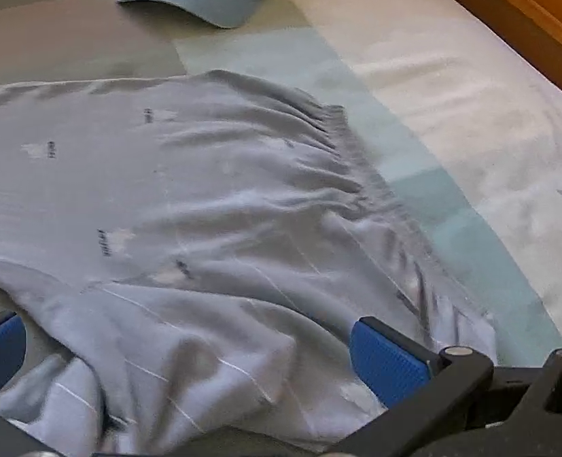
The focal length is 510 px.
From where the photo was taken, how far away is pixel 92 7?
491 mm

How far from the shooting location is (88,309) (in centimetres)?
26.6

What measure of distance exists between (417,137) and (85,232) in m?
0.305

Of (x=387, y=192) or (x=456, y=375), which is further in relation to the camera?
(x=387, y=192)

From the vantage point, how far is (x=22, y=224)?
306 mm

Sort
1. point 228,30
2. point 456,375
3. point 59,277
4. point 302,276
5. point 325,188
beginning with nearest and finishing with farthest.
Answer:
1. point 456,375
2. point 59,277
3. point 302,276
4. point 325,188
5. point 228,30

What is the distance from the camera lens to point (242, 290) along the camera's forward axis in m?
0.311

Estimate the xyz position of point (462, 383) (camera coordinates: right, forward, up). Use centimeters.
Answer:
(3.3, 8.4, -2.8)

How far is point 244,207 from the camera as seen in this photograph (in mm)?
344

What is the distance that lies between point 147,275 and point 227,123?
0.163 metres

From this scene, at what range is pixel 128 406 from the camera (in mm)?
228

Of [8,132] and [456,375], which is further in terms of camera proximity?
[8,132]

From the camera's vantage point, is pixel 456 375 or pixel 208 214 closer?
pixel 456 375

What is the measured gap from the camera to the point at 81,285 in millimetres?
282

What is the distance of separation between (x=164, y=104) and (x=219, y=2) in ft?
0.579

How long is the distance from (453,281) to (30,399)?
0.279 metres

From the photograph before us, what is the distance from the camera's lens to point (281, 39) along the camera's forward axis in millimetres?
520

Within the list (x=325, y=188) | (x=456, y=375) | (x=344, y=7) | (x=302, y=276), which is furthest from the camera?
(x=344, y=7)

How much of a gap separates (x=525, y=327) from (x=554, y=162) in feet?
0.727

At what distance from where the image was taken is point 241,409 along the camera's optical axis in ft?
0.818

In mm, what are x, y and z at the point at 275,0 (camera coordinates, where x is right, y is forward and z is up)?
(1, 575, 276)

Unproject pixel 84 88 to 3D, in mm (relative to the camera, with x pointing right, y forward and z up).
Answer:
(-168, 403, 121)
